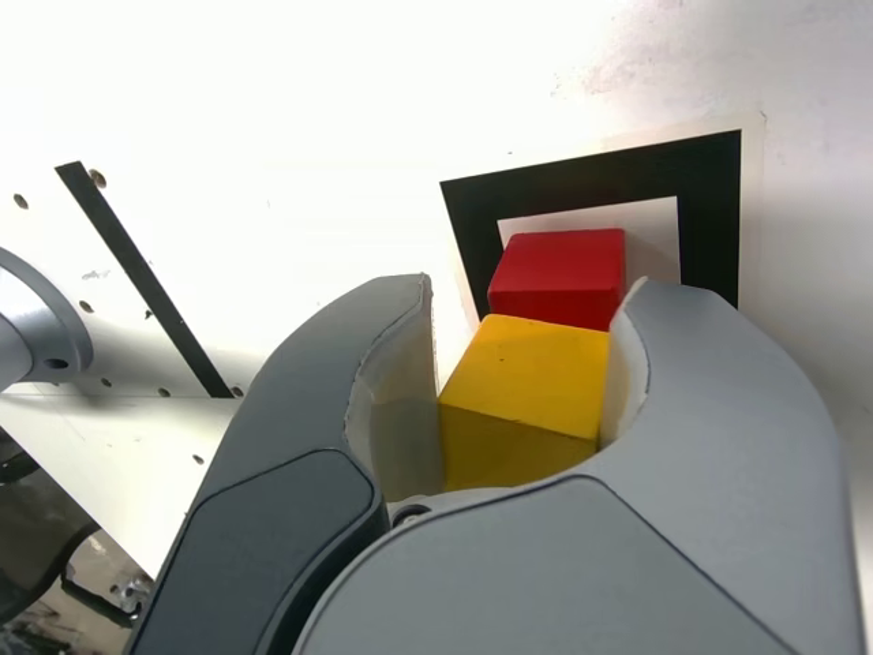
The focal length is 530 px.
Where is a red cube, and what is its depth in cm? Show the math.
Pixel: (559, 276)
Edges: (493, 279), (625, 279)
Size in the image = 625 − 493 = 132 px
Actual size ≈ 4.1 cm
Distance = focal length × actual size / size in the image = 530 × 4.1 / 132 = 16.5 cm
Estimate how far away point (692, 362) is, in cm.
7.7
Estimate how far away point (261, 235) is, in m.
0.239
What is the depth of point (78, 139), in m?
0.239
